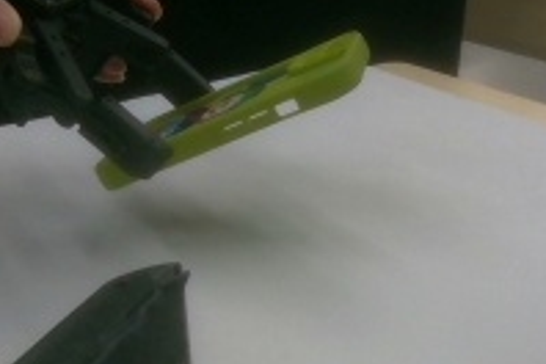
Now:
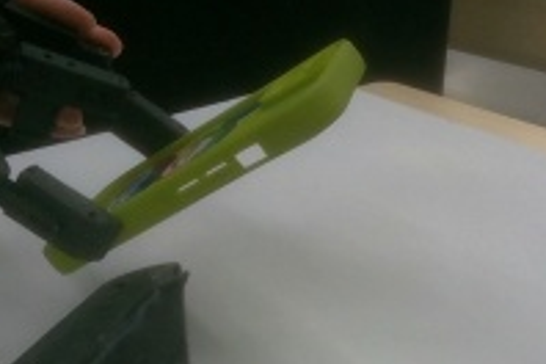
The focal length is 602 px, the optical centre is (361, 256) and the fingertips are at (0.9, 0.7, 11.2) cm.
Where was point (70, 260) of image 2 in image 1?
[123, 176]
